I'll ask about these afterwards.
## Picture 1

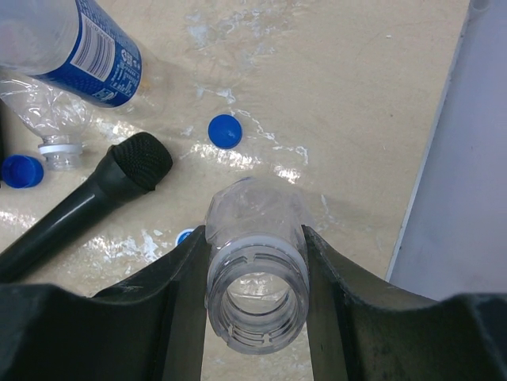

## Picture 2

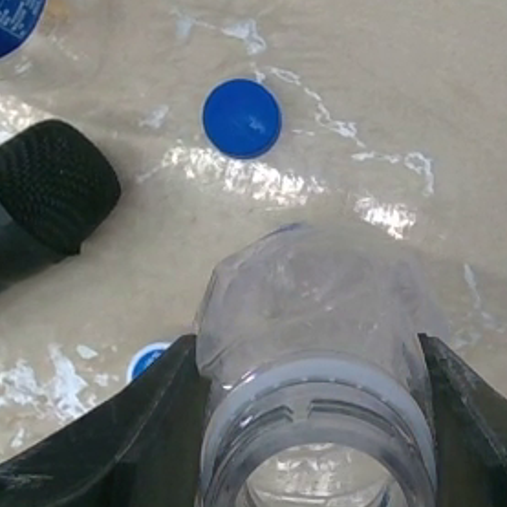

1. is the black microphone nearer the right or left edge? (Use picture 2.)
left
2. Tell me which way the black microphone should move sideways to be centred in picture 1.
right
